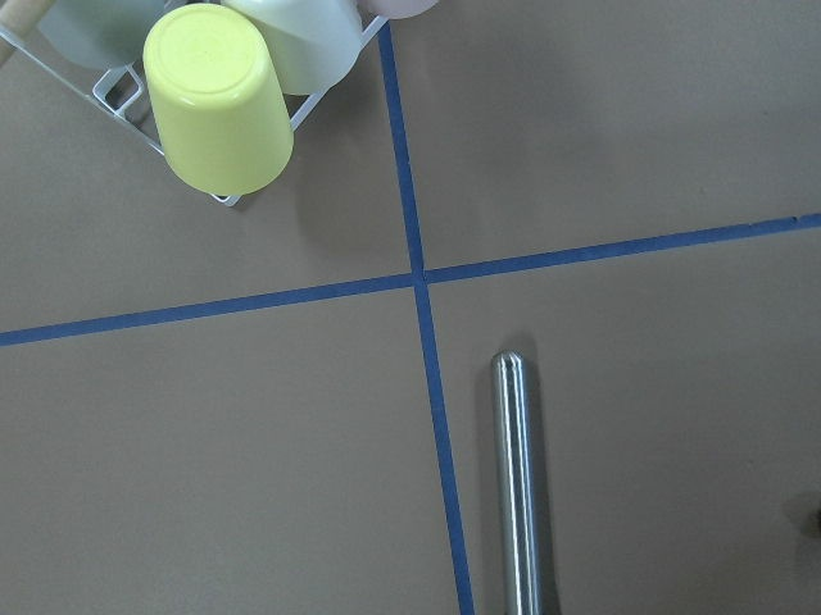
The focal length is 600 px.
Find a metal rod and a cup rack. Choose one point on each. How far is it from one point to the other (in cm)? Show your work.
Metal rod: at (522, 583), depth ≈ 39.2 cm
Cup rack: at (118, 92), depth ≈ 44.0 cm
Difference in the image plane ≈ 44.7 cm
Depth difference = 44.0 − 39.2 = 4.8 cm
Total distance = √(difference in the image plane² + depth difference²) = √(44.7² + 4.8²) = 45.0 cm
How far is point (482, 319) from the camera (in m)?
0.422
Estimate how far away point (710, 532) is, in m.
0.406
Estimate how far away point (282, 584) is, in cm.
41.8
